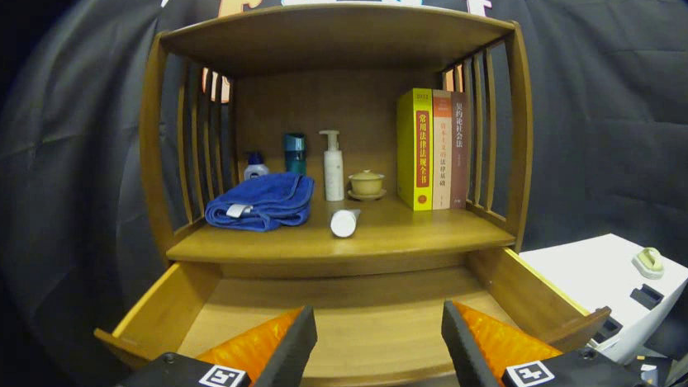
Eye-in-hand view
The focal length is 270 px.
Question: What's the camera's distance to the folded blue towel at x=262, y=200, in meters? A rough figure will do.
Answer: 0.46 m

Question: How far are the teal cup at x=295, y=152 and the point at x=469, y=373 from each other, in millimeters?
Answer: 610 mm

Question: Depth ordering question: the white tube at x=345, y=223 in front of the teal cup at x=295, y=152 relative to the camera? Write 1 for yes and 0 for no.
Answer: 1

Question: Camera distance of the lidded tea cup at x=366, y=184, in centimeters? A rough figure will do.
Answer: 61 cm

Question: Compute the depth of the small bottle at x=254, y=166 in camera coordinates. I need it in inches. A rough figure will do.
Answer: 25 in

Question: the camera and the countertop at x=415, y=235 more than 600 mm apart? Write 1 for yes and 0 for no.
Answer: 0

